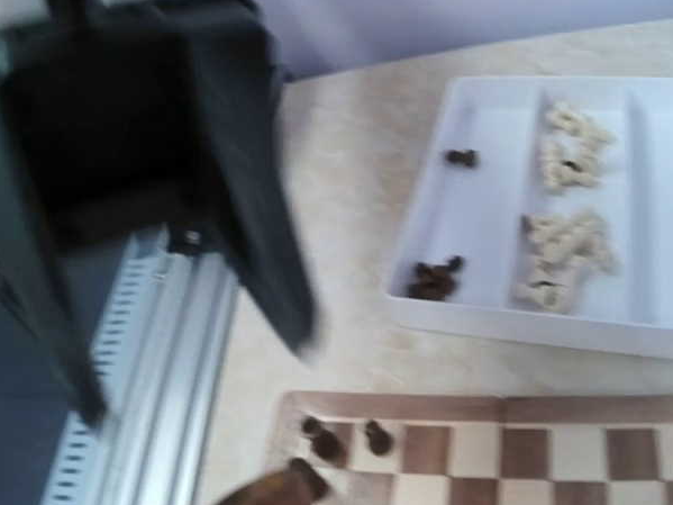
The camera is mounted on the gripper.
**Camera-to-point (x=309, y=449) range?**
Around 34 centimetres.

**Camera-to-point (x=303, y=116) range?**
Around 64 centimetres.

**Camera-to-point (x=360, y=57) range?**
Around 70 centimetres.

